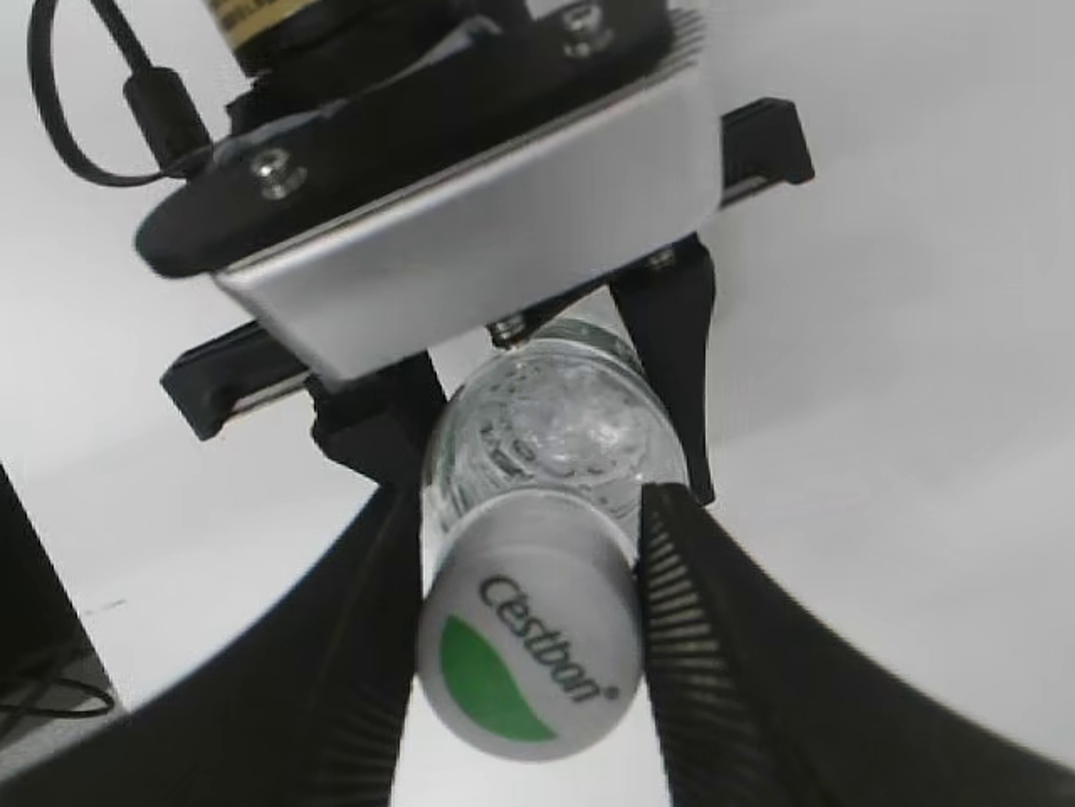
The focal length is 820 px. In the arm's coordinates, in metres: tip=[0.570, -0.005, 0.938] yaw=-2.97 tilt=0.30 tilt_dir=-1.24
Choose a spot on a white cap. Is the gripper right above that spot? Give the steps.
White cap: pixel (529, 646)
Where the gripper would land: (534, 546)
Gap right in the picture ≈ 0.001 m
Gap up in the picture ≈ -0.008 m
Picture right, in the arm's axes = (cos(yaw), sin(yaw)) = (cos(-2.97), sin(-2.97)) = (-0.985, -0.171)
Picture up, in the arm's axes = (-sin(yaw), cos(yaw)) = (0.171, -0.985)
Move = gap right × picture right + gap up × picture up = 0.001 × (-0.985, -0.171) + (-0.008) × (0.171, -0.985) = (-0.002, 0.008) m
Target = tip + move = (0.570, -0.005) + (-0.002, 0.008) = (0.568, 0.003) m
Distance to move = √((-0.002)² + 0.008²) = 0.008 m
Lined up (within 0.02 m)? 0.008 < 0.02, so yes
